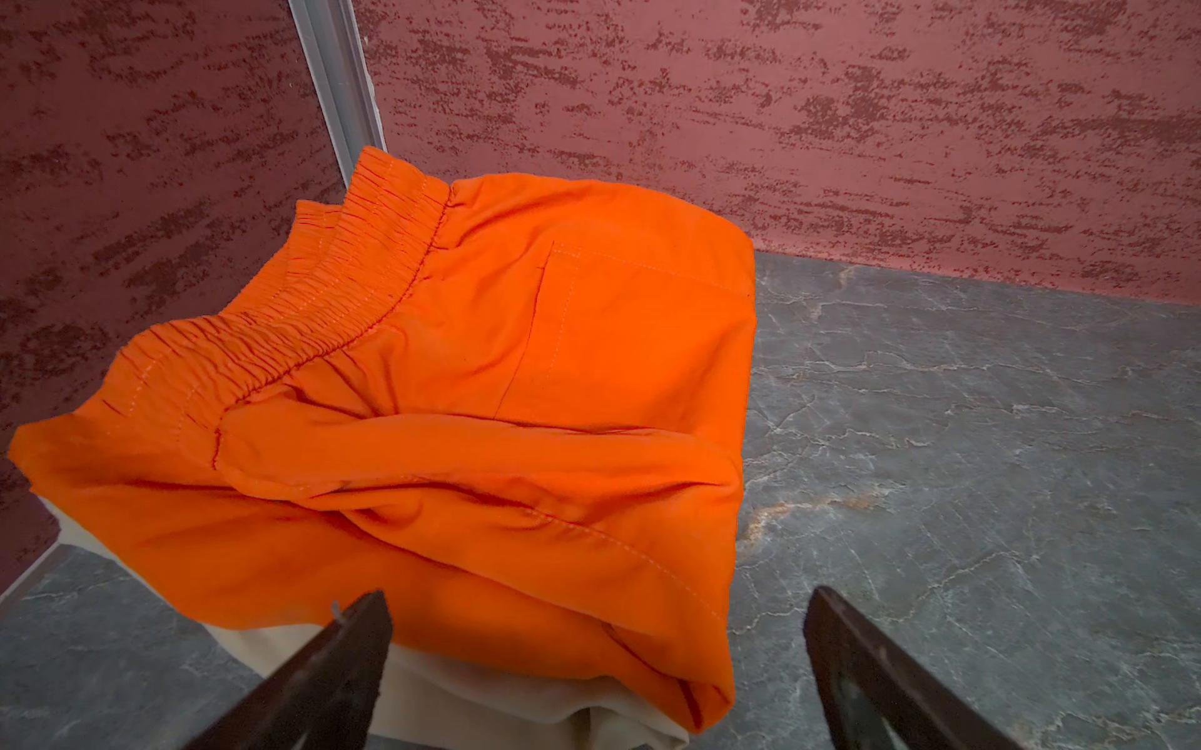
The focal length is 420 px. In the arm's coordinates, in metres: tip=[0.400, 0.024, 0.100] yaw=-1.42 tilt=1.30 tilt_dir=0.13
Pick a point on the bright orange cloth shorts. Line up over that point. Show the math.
Bright orange cloth shorts: pixel (448, 420)
Spot straight below the gripper: (581, 682)
Offset right in the image ≈ -0.054 m
Offset up in the image ≈ 0.074 m
Image right, in the arm's axes = (cos(yaw), sin(yaw)) = (cos(-1.42), sin(-1.42)) = (0.150, -0.989)
Image up, in the arm's axes = (-sin(yaw), cos(yaw)) = (0.989, 0.150)
Move = offset right × image right + offset up × image up = -0.054 × (0.150, -0.989) + 0.074 × (0.989, 0.150) = (0.065, 0.065) m
Goal = tip + move = (0.400, 0.024) + (0.065, 0.065) = (0.465, 0.089) m
Length of the move = √(0.065² + 0.065²) = 0.092 m
Lined up to begin with (within 0.02 m)? 0.092 ≥ 0.02, so no
